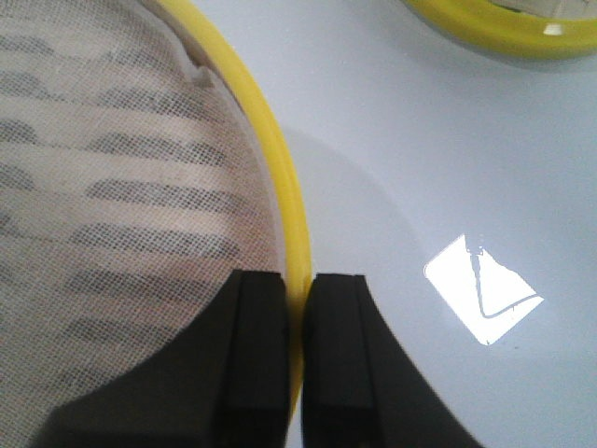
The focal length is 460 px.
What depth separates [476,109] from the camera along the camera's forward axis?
24.7cm

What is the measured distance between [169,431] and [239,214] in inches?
3.68

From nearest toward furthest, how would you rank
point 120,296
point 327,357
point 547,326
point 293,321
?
point 327,357 → point 293,321 → point 120,296 → point 547,326

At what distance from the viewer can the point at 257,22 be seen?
0.247 m

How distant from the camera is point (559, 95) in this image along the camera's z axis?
24.9 centimetres

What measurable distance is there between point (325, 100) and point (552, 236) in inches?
5.51

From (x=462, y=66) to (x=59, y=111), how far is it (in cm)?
19.7

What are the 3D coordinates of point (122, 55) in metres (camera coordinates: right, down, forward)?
(-0.059, -0.049, 0.154)

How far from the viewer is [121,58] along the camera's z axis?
154 mm

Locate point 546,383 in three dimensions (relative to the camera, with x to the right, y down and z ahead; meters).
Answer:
(0.127, 0.092, 0.237)

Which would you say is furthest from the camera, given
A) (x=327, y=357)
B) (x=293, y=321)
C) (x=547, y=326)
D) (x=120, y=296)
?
(x=547, y=326)

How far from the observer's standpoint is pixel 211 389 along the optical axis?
0.230 ft

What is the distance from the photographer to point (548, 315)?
240 millimetres

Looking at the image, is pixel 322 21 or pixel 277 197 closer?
pixel 277 197

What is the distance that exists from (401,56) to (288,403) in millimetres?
214

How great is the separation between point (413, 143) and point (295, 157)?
0.064 metres

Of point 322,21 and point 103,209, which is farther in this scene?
point 322,21

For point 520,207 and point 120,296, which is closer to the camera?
point 120,296

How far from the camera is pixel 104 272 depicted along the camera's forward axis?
5.82 inches

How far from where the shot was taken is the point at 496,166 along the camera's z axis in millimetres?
245

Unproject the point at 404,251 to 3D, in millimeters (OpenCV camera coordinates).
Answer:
(55, 25, 240)

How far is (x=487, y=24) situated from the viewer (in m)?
0.238

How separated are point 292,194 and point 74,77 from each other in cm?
8.9
